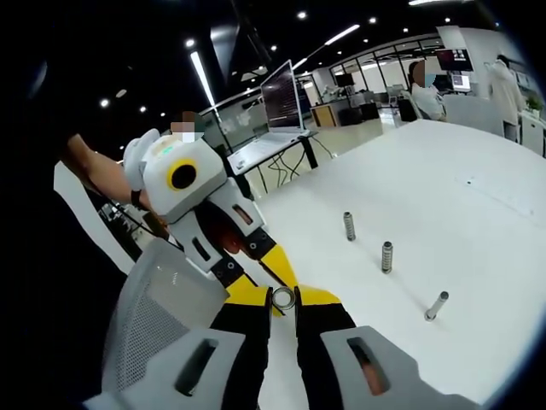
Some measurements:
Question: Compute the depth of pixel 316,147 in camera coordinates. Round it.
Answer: 12 ft.

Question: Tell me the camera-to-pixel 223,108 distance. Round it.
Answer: 17 ft.

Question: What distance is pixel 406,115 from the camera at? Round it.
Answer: 10 ft.

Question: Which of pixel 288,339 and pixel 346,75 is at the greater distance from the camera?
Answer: Pixel 346,75.

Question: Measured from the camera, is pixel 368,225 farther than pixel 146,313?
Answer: Yep.

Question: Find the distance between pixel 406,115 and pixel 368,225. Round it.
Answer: 15 ft.

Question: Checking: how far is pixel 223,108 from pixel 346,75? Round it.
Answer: 13 ft.

